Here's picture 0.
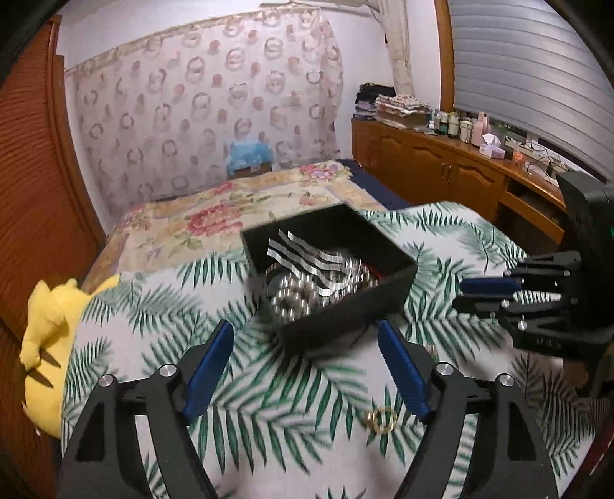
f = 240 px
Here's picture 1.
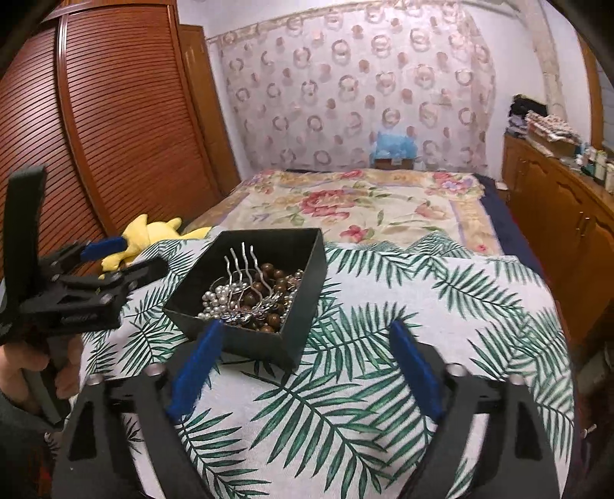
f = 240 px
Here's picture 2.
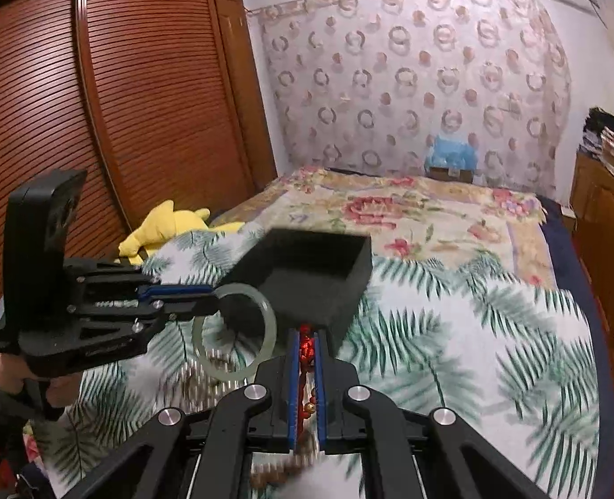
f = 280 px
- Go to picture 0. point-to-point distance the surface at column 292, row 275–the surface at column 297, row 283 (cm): 1.5
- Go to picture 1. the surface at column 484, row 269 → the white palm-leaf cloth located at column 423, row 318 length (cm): 11.1
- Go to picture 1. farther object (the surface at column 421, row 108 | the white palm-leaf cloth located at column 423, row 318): surface at column 421, row 108
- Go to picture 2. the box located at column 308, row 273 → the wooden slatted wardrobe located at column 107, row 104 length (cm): 97.9
